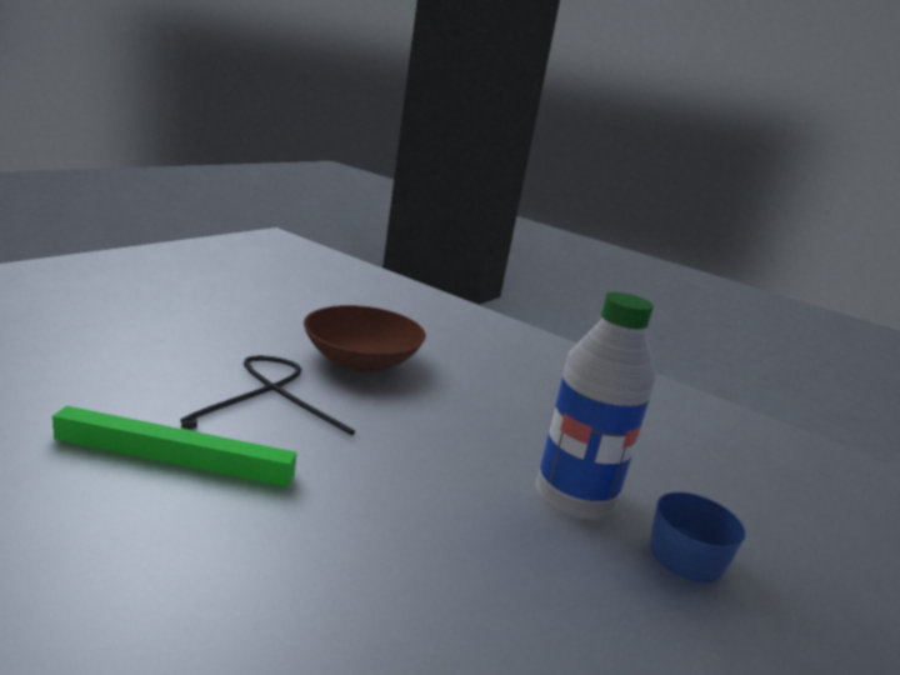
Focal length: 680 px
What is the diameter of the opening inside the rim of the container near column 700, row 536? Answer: 0.052 m
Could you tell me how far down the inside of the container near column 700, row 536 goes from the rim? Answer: 0.025 m
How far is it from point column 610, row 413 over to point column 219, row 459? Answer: 0.248 m
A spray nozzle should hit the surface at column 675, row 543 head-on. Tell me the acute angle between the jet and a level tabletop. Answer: 6 degrees
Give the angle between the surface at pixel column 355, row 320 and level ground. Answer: 55 degrees
